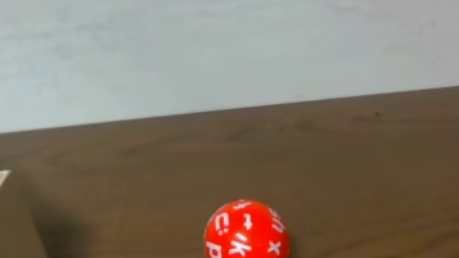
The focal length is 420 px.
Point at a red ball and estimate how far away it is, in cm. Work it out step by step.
Position in the image: (246, 235)
Opposite edges: (206, 241), (287, 241)
Size in the image = 287 - 206 = 81 px
Physical size ≈ 5.7 cm
Depth = focal length × physical size / size in the image = 420 × 5.7 / 81 = 29.6 cm
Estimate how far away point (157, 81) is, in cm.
59.4
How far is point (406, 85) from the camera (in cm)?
59.0
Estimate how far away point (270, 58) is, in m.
0.575
